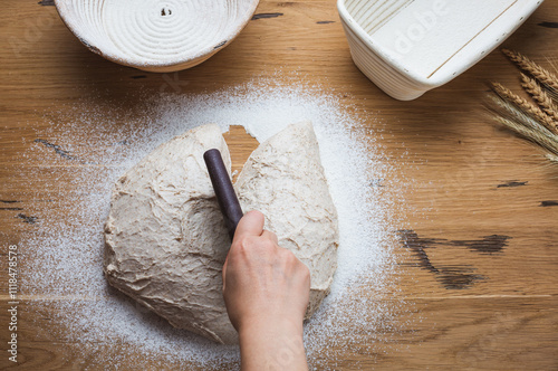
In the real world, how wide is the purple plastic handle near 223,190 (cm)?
1.9cm.
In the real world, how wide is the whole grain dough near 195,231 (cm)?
26.3cm.
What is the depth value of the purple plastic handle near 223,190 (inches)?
22.0in.
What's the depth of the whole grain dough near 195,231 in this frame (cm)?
59.8cm.
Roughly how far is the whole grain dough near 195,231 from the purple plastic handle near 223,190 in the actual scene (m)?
0.068m.
